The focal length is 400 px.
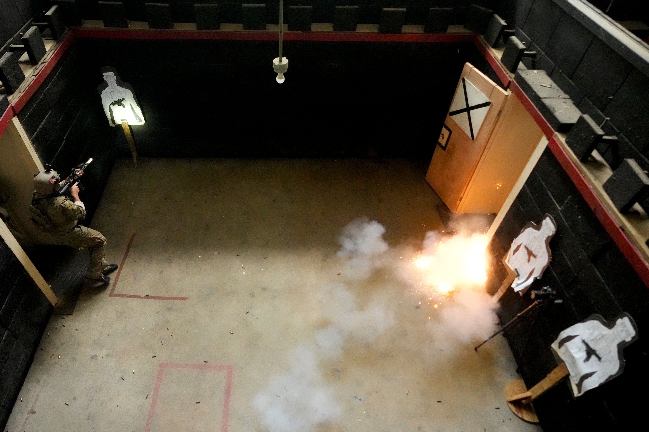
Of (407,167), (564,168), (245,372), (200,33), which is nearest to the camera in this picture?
(564,168)

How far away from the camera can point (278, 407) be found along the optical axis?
4.53 meters

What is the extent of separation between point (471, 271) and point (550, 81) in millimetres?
2691

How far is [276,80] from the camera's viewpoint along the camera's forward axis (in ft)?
16.5

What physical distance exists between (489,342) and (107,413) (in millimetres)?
4575

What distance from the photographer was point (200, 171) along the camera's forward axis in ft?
23.3

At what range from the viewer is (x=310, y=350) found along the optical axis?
500 cm

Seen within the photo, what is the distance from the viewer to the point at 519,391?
4727 millimetres

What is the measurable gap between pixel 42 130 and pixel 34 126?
0.49ft

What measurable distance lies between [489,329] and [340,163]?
376 centimetres

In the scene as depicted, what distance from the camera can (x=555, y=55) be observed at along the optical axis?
4.52m

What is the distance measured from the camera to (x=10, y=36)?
4.75 m

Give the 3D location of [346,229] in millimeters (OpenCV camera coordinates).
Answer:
(339, 214, 6371)

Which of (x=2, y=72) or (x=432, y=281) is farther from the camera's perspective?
(x=432, y=281)

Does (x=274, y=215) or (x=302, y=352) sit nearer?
(x=302, y=352)

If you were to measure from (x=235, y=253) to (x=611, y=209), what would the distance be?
4.55 metres

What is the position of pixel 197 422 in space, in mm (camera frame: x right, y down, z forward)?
(-1383, 2251, 4414)

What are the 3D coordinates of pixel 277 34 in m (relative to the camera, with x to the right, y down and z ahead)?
(-0.66, -2.57, 5.70)

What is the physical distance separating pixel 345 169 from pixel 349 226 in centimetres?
134

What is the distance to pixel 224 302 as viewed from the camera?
17.7 feet

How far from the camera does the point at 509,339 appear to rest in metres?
5.14

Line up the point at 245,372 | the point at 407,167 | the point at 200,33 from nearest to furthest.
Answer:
the point at 245,372 < the point at 200,33 < the point at 407,167

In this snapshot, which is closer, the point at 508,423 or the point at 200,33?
the point at 508,423
